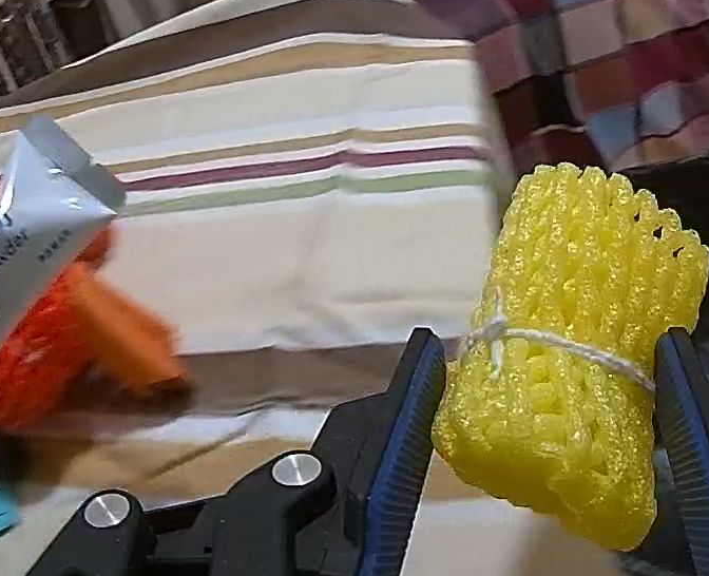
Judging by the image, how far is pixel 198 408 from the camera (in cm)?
23.8

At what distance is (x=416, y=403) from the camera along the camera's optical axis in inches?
4.11

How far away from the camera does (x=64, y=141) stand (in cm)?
18.2

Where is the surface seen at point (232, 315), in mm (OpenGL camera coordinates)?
(-50, -12, -265)

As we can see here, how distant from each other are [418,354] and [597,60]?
54.5 cm

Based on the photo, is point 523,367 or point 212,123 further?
point 212,123

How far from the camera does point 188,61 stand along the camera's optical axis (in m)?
0.445

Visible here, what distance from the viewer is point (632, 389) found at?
0.105m

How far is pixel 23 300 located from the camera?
0.561 feet

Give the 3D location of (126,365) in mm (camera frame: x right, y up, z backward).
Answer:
(-87, -30, -233)

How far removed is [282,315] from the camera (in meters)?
0.255

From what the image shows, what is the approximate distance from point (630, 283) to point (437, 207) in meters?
0.169

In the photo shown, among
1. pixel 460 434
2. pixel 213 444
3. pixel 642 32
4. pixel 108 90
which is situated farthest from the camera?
pixel 642 32

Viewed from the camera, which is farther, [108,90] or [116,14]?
[116,14]

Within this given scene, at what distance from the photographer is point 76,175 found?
0.178m

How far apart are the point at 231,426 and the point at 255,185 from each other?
0.461 feet

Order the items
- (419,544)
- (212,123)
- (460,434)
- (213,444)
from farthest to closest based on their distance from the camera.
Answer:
(212,123) > (213,444) > (419,544) > (460,434)

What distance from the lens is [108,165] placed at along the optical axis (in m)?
0.391

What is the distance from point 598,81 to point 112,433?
53.5cm

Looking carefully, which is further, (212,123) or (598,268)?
(212,123)

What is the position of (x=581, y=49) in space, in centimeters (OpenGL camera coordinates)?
(20.6, 22.2, -54.9)

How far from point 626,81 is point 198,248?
18.90 inches

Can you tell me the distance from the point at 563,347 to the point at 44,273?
0.141m
